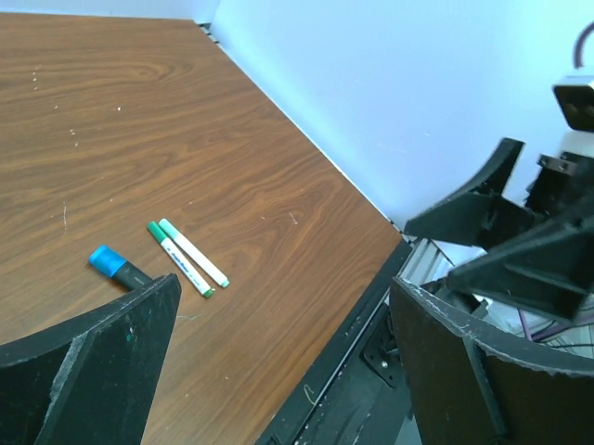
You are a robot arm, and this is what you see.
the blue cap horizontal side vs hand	left
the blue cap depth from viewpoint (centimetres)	40
